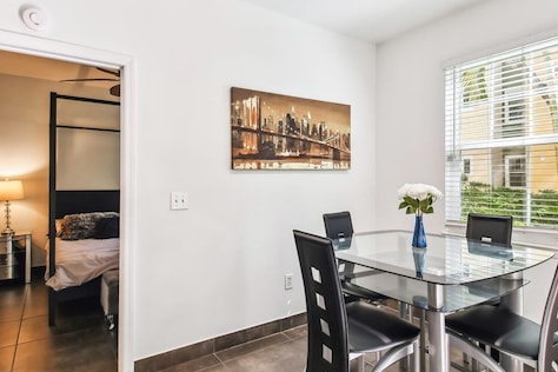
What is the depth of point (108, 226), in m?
4.102
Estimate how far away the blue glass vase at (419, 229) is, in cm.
217.4
